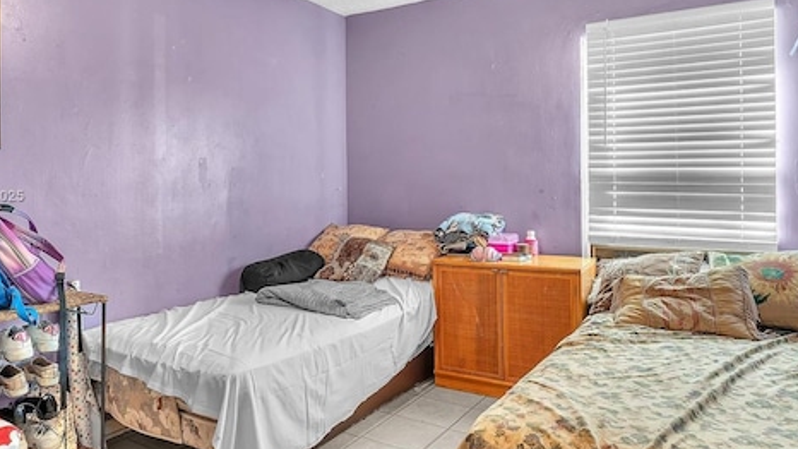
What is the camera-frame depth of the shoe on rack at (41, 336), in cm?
232.0
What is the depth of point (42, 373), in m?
2.385
